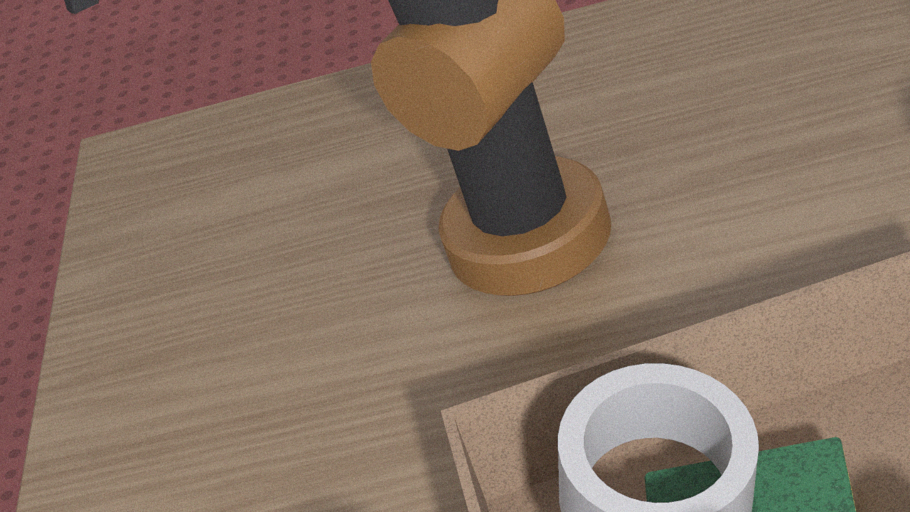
Question: Which one's further back, pixel (47, 195) or pixel (439, 298)?
Answer: Pixel (47, 195) is farther.

Question: Is pixel (332, 413) further back in the scene than pixel (642, 431)? Write 1 for yes and 0 for no.
Answer: 1

Question: If you measured straight from pixel (332, 413) to pixel (642, 431) with a ruler, what would you get?
Answer: Around 0.3 m, point to point.

Question: Give the depth of pixel (850, 436) relative to the camera.
Answer: Roughly 1.1 m.

Question: what depth is pixel (434, 114) at
Answer: It's roughly 1.2 m from the lens.

